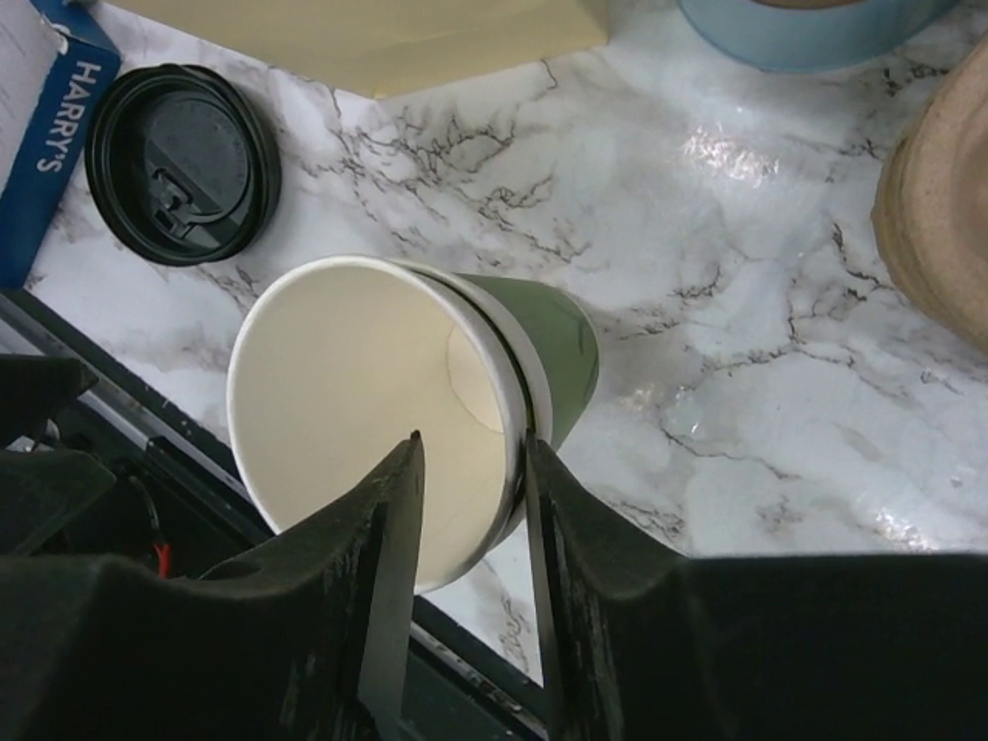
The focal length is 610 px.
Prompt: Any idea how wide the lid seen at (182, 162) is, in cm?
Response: 9.8 cm or so.

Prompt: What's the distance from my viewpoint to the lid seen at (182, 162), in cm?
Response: The camera is 30.0 cm from the lid seen at (182, 162).

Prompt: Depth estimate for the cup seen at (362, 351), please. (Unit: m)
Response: Maybe 0.193 m.

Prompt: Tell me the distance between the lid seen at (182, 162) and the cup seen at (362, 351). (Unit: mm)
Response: About 185 mm apart.

